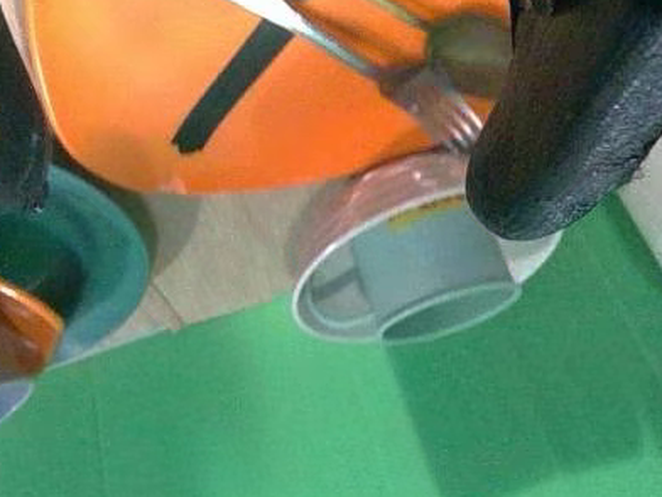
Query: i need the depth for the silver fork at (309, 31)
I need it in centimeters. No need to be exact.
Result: Roughly 28 centimeters from the viewpoint.
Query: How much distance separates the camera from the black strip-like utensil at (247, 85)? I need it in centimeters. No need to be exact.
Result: The camera is 31 centimeters from the black strip-like utensil at (247, 85).
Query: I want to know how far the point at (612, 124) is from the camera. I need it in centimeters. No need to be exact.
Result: Looks like 7 centimeters.
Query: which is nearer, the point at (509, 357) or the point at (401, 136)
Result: The point at (401, 136) is nearer the lens.
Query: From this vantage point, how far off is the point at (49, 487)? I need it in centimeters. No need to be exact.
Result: 46 centimeters from the camera.
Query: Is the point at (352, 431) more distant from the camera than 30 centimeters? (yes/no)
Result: Yes.
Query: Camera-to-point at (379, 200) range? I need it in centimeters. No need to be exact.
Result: It's 33 centimeters away.
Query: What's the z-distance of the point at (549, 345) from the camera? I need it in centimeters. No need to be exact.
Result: Roughly 45 centimeters.
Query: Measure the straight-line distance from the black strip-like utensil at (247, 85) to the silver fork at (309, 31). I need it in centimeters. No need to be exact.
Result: Close to 4 centimeters.
